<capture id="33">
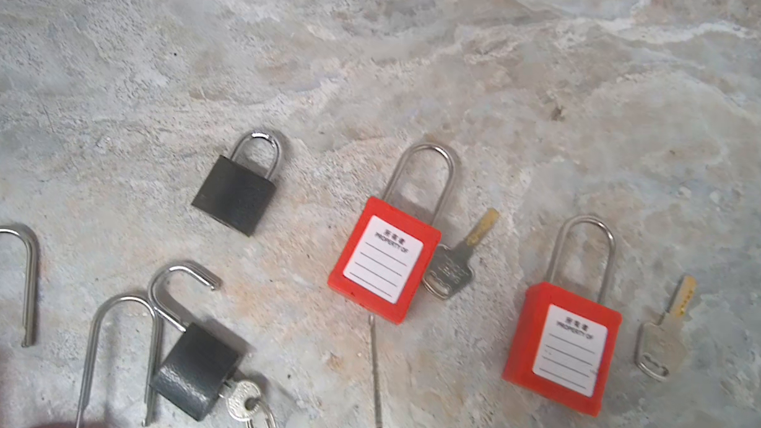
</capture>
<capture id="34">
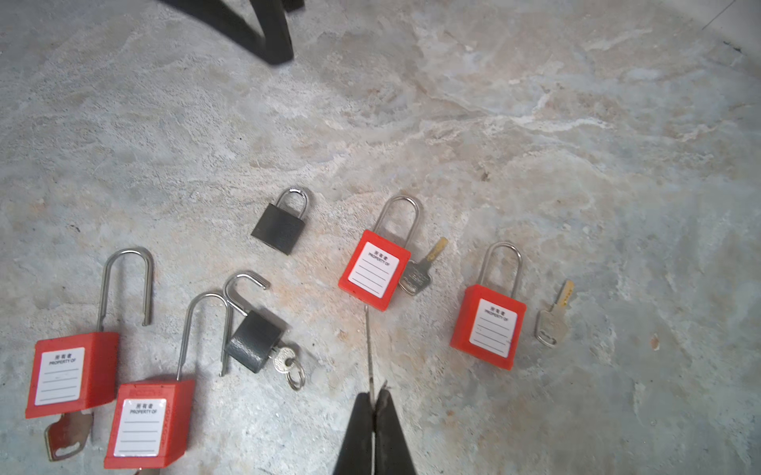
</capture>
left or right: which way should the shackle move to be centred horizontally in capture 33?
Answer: right
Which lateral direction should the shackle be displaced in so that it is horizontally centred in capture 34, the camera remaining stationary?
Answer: right
